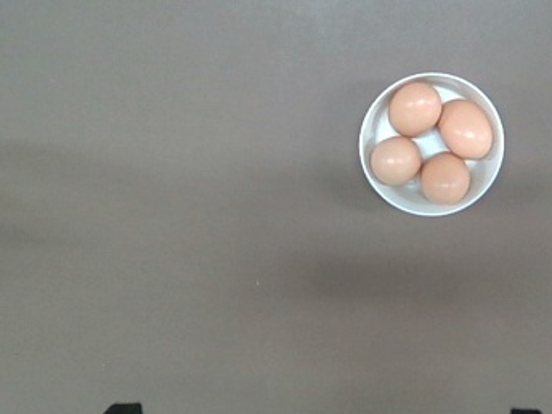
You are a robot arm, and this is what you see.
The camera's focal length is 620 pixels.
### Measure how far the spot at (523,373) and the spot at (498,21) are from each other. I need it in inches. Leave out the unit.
13.4

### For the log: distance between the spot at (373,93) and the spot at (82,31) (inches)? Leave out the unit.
10.5

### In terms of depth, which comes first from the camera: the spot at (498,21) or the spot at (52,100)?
spot at (498,21)

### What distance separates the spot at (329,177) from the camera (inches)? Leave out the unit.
22.7

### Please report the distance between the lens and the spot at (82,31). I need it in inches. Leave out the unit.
22.9

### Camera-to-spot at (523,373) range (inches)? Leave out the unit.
23.2

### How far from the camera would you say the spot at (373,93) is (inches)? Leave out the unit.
21.6

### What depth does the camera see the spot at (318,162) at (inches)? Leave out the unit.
22.6

